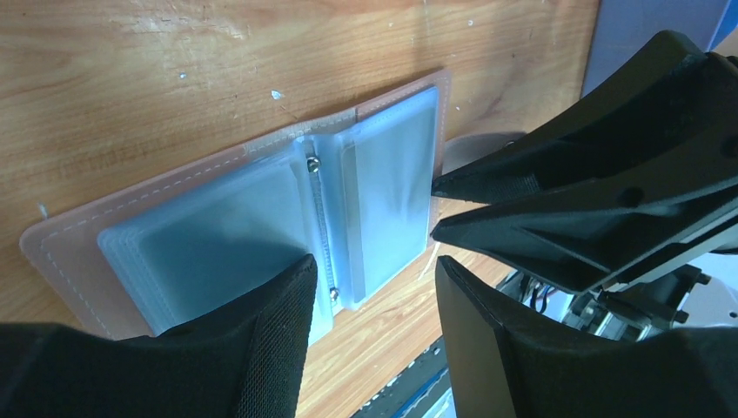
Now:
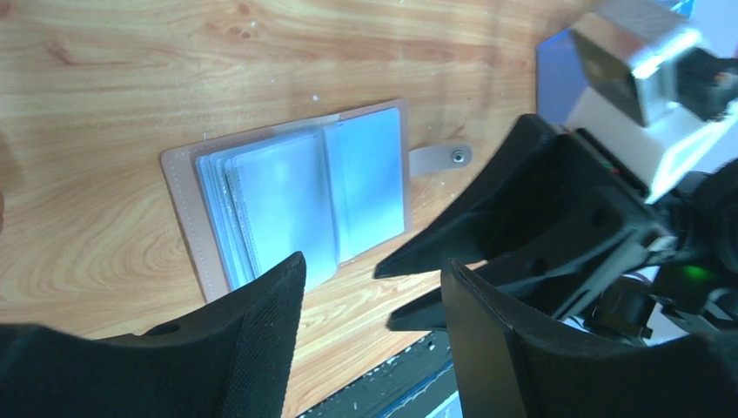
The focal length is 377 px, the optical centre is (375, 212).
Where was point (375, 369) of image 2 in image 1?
[374, 397]
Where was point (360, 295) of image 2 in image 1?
[356, 338]
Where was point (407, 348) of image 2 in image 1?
[411, 364]
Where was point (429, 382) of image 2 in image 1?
[433, 384]
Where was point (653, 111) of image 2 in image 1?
out of view
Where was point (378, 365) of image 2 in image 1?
[377, 392]
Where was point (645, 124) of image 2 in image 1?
out of view
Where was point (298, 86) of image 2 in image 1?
[241, 79]
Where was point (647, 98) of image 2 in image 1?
out of view
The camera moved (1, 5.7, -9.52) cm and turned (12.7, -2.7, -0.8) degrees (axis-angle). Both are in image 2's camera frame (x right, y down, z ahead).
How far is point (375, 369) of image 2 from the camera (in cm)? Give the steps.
In image 1: (374, 397)
Lens distortion: small
Corrected for the turn = (374, 397) rotated by (-12.7, 2.7, 0.8) degrees = (389, 516)
Disparity in y = 516 - 369 = 147 px
Pixels from centre = 516 - 212 = 304 px
Depth = (focal length * move down - pixels from centre * move ahead) / disparity = (377 * 5.7 - 304 * (-9.52)) / 147 = (2148.9 - (-2894.08)) / 147 = 5042.98 / 147 = 34.3 cm
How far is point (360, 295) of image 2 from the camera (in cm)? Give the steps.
In image 1: (356, 338)
Lens distortion: small
Corrected for the turn = (356, 338) rotated by (-12.7, 2.7, 0.8) degrees = (370, 440)
Disparity in y = 440 - 295 = 145 px
Pixels from centre = 440 - 212 = 228 px
Depth = (focal length * move down - pixels from centre * move ahead) / disparity = (377 * 5.7 - 228 * (-9.52)) / 145 = (2148.9 - (-2170.56)) / 145 = 4319.46 / 145 = 29.8 cm
